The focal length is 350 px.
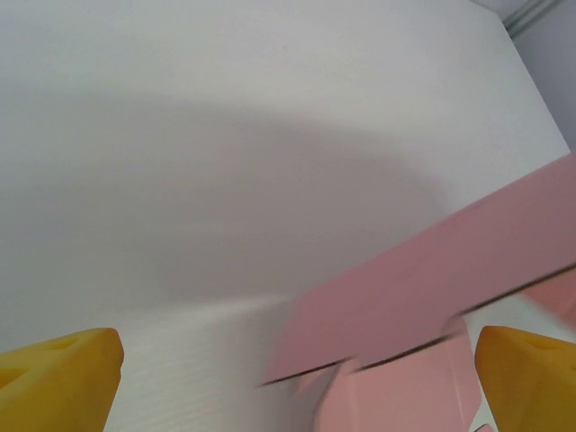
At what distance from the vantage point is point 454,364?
0.943ft

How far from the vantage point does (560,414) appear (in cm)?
6.5

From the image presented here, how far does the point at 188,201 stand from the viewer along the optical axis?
0.229 m

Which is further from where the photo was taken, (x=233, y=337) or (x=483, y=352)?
(x=233, y=337)

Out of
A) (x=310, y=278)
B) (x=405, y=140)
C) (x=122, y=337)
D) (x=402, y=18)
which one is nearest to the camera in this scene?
(x=122, y=337)

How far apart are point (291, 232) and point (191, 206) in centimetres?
7.4

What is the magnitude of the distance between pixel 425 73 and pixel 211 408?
0.451 metres

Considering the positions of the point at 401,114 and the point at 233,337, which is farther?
the point at 401,114

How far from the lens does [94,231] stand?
0.195 metres

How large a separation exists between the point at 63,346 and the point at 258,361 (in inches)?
5.83

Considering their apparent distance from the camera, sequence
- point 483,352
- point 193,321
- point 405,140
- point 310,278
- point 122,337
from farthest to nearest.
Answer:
point 405,140 > point 310,278 > point 193,321 > point 122,337 > point 483,352

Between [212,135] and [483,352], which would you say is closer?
[483,352]

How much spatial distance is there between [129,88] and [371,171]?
21.3cm

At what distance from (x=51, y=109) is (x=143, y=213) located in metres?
0.082

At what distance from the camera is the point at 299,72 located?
13.10 inches

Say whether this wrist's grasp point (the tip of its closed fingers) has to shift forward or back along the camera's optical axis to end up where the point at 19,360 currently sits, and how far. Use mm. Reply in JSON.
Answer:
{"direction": "back", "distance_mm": 20}

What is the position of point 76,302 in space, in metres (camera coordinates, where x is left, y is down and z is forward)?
(0.106, 0.044, 0.178)

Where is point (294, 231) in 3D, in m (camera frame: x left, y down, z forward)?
(-0.007, 0.012, 0.262)

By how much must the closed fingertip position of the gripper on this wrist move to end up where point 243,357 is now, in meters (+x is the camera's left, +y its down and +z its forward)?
(0.027, 0.050, 0.116)

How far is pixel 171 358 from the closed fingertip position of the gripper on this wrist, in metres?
0.123

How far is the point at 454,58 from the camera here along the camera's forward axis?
519mm

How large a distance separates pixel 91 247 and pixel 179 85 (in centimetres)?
13.6

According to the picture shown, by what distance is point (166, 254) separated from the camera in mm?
210

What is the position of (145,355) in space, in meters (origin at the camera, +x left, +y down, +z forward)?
(0.074, 0.073, 0.184)

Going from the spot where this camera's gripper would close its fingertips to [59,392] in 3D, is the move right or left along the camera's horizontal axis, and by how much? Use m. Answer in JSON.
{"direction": "left", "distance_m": 0.048}

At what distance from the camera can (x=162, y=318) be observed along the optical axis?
195mm

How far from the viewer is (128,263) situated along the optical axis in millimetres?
197
